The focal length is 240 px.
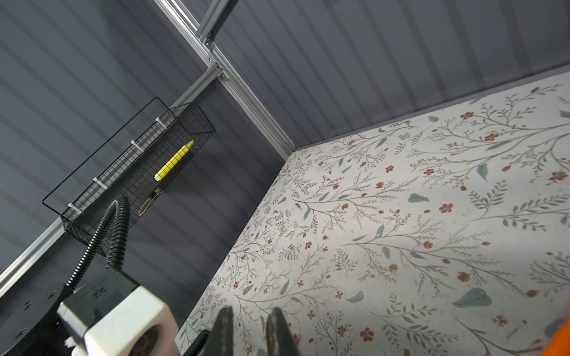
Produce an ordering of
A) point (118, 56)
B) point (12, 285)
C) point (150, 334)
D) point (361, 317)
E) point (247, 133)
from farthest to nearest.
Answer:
1. point (247, 133)
2. point (118, 56)
3. point (12, 285)
4. point (361, 317)
5. point (150, 334)

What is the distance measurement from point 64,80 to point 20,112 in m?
0.12

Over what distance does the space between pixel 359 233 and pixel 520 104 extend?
299 mm

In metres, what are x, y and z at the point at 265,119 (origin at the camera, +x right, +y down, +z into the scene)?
(-0.075, -0.197, 0.867)

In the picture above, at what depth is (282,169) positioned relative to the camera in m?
0.84

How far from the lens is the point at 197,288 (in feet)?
2.19

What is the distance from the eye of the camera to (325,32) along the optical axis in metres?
0.57

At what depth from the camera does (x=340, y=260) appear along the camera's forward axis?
1.393ft

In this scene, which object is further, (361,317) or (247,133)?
(247,133)

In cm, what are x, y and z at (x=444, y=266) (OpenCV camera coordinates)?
(19.4, 10.3, 32.3)

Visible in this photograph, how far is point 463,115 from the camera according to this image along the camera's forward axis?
47.7 centimetres

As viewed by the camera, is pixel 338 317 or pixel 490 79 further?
pixel 490 79

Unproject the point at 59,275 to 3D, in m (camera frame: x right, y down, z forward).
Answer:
(-0.515, 0.209, 0.476)

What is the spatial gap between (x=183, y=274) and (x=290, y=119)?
1.879 feet

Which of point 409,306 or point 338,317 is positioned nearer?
point 409,306

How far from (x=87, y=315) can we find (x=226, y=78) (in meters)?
0.79

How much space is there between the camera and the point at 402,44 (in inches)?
20.65

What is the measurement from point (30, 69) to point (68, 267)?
438mm

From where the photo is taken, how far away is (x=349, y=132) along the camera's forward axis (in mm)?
752

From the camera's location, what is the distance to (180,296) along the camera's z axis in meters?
0.64

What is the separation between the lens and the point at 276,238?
0.58m

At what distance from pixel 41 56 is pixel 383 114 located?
0.84 meters

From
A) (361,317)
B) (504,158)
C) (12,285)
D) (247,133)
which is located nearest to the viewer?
(361,317)
